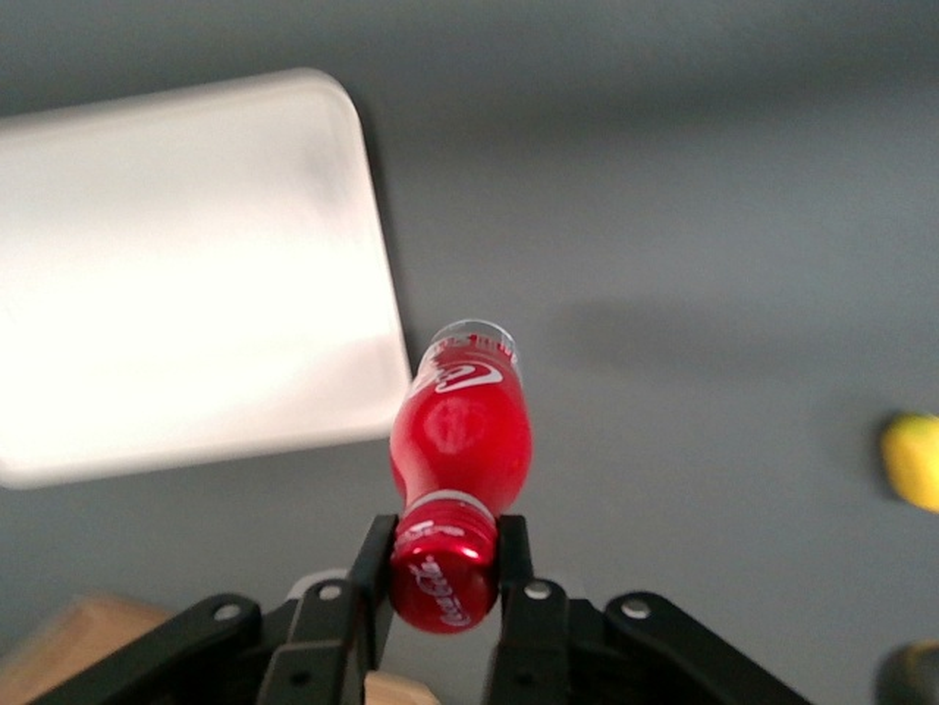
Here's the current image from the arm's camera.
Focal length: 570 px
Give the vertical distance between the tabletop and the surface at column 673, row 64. Approx. 0.0 centimetres
